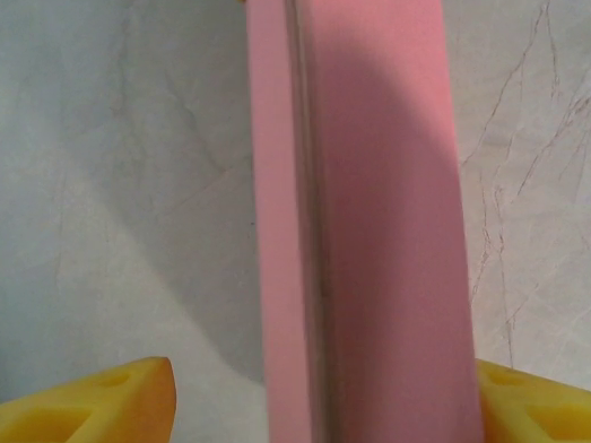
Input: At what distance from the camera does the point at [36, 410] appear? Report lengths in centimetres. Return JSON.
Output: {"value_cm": 7.1}
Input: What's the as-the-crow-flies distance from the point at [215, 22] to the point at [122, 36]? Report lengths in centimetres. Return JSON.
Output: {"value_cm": 5.6}
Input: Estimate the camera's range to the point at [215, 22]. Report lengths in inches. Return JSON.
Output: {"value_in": 8.8}
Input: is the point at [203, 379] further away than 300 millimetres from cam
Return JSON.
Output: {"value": false}
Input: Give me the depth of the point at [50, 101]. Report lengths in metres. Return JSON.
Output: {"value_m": 0.252}
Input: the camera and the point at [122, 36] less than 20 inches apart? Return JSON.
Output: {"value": true}
